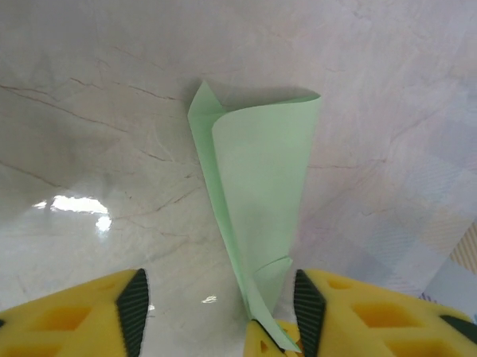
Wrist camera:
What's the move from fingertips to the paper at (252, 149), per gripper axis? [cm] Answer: Right 1.6 cm, up 1.5 cm, forward 6.8 cm.
